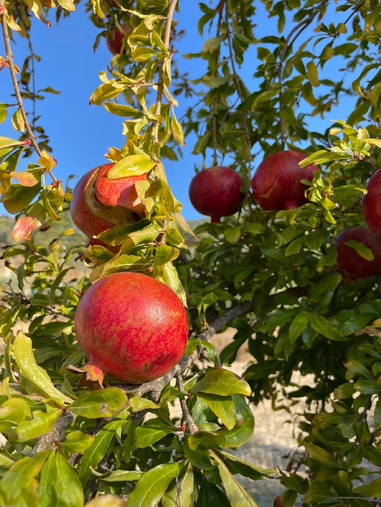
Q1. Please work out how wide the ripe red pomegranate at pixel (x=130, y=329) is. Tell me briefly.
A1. Something like 0.086 meters.

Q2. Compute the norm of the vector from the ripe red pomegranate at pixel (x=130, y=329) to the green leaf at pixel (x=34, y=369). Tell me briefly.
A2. Around 0.073 meters.

